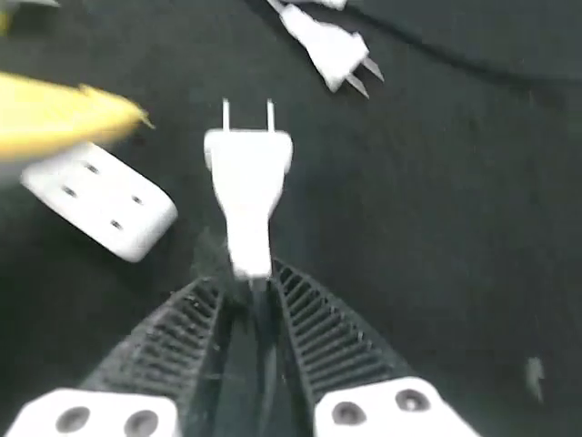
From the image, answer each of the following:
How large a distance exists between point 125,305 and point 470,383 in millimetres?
146

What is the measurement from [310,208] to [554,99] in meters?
0.141

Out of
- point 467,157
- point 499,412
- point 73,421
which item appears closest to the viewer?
point 73,421

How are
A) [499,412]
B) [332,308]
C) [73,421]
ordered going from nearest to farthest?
[73,421] < [332,308] < [499,412]

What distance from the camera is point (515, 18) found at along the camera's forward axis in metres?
0.221

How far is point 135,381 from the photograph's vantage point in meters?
0.077

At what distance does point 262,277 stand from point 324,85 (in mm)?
118

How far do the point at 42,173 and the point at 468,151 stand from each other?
18.6cm

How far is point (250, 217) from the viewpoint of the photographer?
0.116m

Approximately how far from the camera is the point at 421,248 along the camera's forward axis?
185 mm

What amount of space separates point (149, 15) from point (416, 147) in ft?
0.460

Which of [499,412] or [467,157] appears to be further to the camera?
[467,157]

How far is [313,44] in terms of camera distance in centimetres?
19.4

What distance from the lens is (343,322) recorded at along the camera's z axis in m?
0.096

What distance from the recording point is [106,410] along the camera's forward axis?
65 millimetres

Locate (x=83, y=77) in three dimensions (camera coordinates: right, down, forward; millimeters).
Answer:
(-90, -60, 184)

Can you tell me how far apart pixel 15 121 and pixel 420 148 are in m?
0.163

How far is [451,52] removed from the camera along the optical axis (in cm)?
21.1

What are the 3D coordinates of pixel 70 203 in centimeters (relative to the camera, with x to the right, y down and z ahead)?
(-8.1, -0.3, 15.5)

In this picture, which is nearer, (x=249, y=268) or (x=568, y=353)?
(x=249, y=268)

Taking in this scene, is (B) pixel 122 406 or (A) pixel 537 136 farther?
(A) pixel 537 136

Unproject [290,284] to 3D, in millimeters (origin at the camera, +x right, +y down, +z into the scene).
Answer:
(1, 20, 116)

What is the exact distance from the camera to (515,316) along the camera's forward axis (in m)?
0.183
